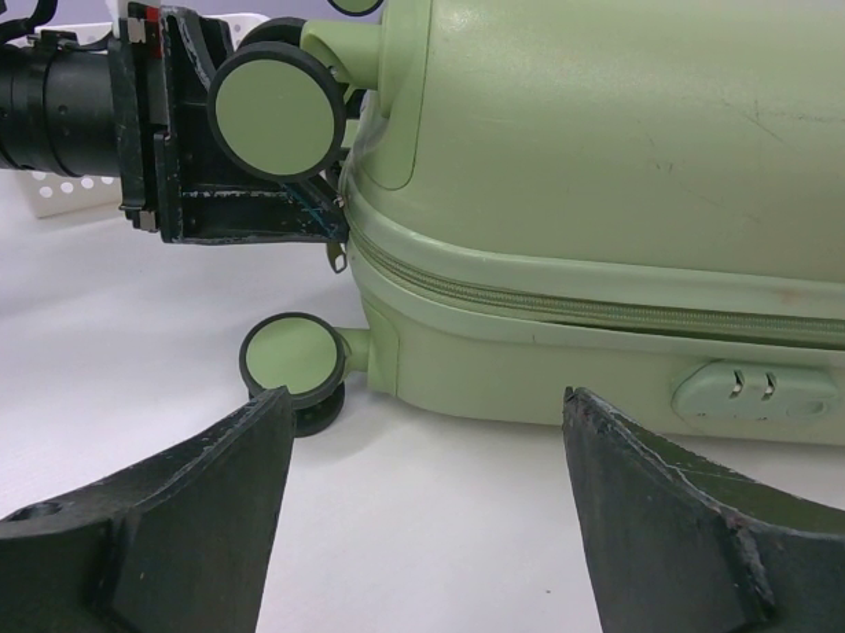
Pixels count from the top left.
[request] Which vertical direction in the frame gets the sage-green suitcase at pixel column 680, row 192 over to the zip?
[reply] Down
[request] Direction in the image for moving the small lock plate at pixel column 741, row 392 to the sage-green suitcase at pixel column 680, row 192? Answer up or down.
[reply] Up
